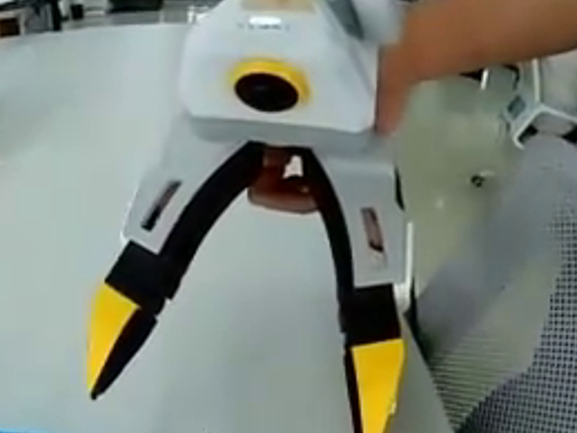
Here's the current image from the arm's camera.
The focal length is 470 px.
Camera-to-surface at x=145, y=405 range?
Answer: 23.5cm or so.
If you stretched a string from the surface at x=139, y=208 straight to the surface at x=74, y=164, how long would it be?
Answer: roughly 34.0cm
Which is further into the scene, the surface at x=74, y=164 or the surface at x=489, y=226?
Answer: The more distant is the surface at x=74, y=164.
Where along the depth axis is the surface at x=139, y=208, counting from the camera?
Answer: It's 19.7cm away.
checking depth order, the surface at x=18, y=422 or the surface at x=279, y=10 nearer the camera?
Answer: I'd say the surface at x=279, y=10.
Report the depth value at the surface at x=571, y=286.
Answer: It's 24.2cm away.
